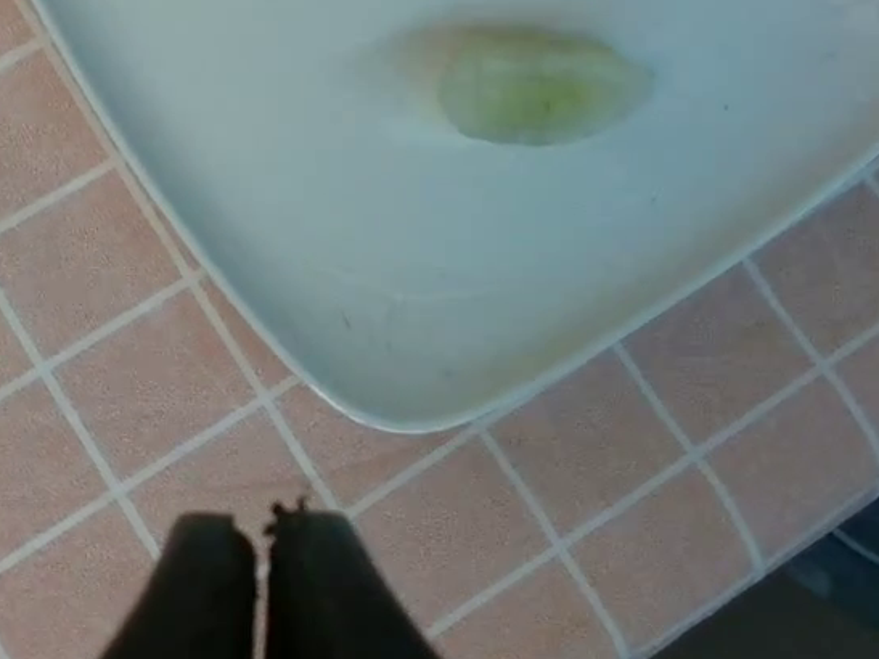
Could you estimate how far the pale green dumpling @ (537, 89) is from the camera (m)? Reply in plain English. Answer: From the viewpoint of this photo, the pale green dumpling @ (537, 89) is 0.40 m away.
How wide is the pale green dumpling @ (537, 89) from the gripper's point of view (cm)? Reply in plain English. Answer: The true width of the pale green dumpling @ (537, 89) is 3 cm.
